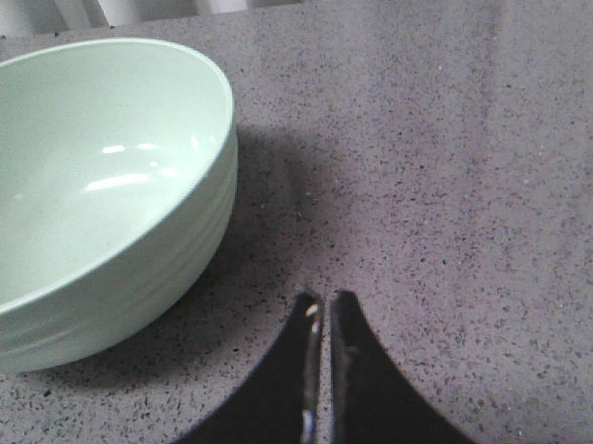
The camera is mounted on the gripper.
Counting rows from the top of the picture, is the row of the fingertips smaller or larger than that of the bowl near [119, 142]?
larger
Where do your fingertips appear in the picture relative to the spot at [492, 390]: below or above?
above
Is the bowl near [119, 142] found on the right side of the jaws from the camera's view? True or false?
false
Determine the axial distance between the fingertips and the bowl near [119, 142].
21.7 cm
